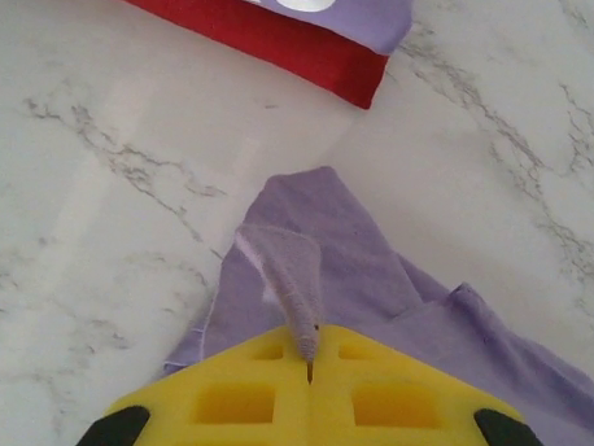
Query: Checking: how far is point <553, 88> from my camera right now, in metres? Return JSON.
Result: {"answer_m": 0.295}
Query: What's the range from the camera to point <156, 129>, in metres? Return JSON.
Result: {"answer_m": 0.239}
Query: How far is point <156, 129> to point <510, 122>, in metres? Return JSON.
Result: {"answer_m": 0.195}
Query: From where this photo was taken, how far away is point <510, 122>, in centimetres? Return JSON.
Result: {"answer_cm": 28.5}
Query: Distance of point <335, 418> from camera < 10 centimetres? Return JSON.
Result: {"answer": true}
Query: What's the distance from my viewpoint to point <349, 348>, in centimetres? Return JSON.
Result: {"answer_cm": 8.4}
